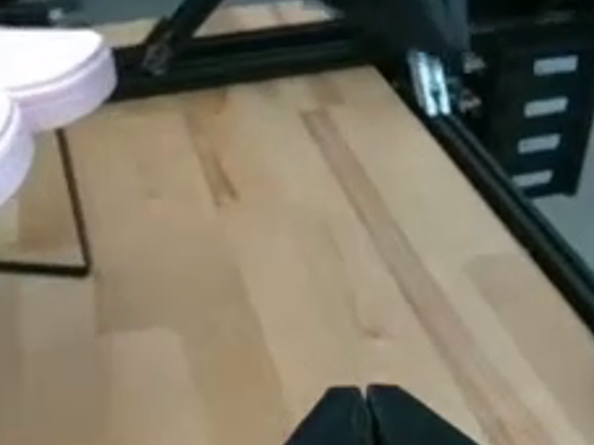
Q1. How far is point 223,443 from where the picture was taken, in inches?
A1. 17.4 in

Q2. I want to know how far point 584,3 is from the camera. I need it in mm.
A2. 865 mm

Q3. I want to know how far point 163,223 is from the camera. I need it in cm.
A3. 60.9 cm

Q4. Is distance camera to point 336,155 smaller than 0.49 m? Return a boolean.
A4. False

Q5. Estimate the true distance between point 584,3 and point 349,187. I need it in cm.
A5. 37.9 cm

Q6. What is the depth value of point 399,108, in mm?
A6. 753 mm

